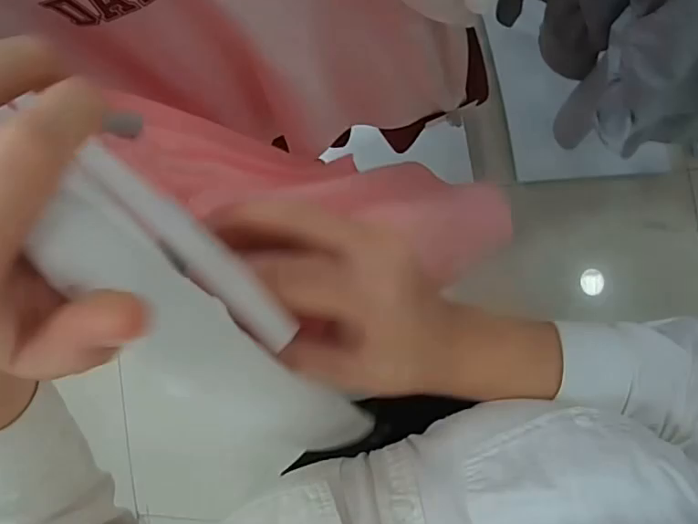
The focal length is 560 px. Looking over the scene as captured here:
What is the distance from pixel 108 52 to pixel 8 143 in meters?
0.382

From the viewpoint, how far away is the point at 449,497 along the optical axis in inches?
8.55

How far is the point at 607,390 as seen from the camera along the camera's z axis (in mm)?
281

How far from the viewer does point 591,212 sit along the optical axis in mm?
1442

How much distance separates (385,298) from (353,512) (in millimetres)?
95

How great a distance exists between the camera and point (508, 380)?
280mm

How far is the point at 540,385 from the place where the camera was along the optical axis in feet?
0.918

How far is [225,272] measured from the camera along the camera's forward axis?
19.8 cm

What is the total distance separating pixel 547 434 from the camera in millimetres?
222

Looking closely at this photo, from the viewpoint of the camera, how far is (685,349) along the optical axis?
0.292 metres

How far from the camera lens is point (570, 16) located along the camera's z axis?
496 millimetres

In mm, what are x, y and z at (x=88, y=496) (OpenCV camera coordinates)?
(-144, 132, 271)

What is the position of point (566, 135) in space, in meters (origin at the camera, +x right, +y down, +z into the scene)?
(0.288, -0.167, 0.682)

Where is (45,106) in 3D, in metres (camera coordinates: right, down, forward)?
(-0.059, -0.033, 0.097)
